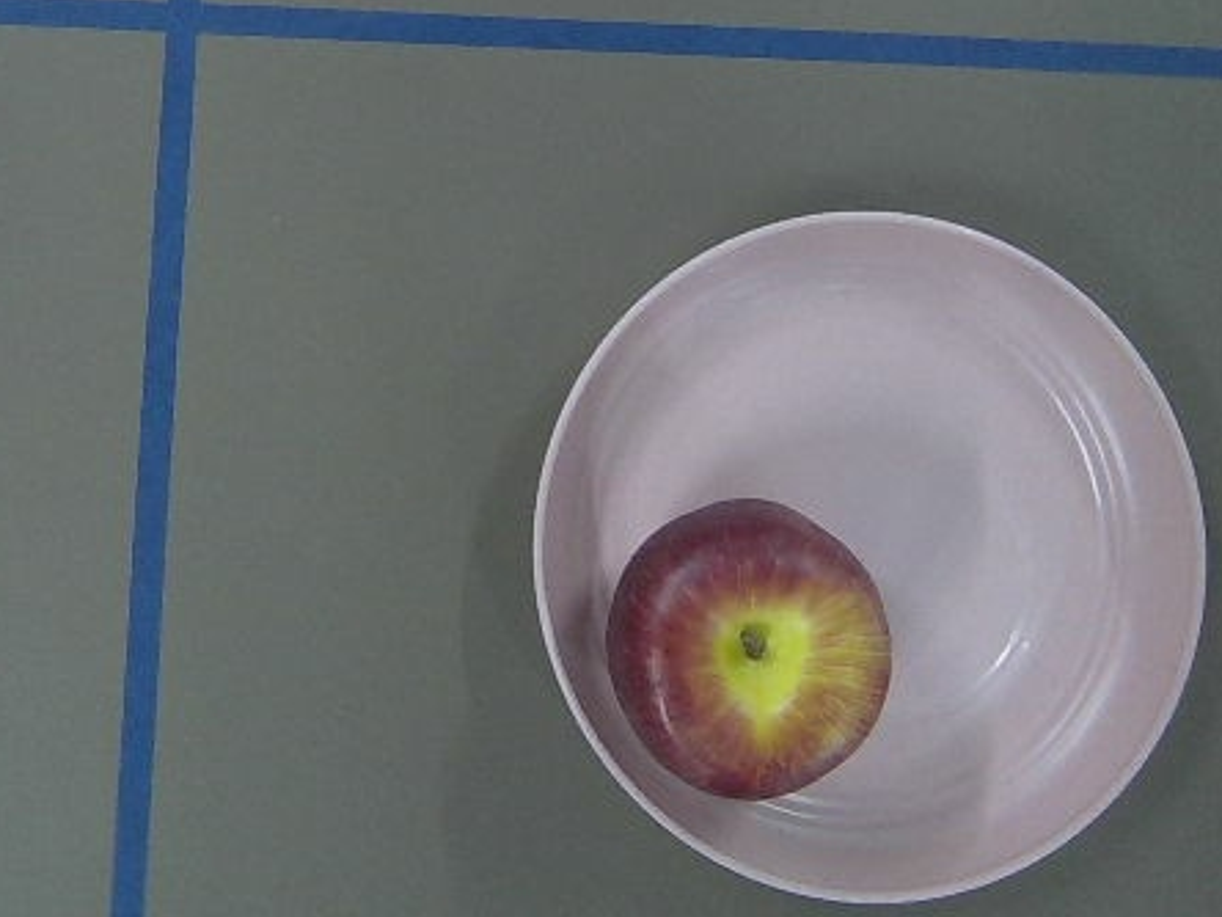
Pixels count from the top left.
Question: For a two-finger grasp, how wide is the apple? Tell me briefly.
Answer: Around 7.3 centimeters, I'd say.

Question: Let me know the depth of the apple. Tell me briefly.
Answer: Maybe 33.2 centimeters.

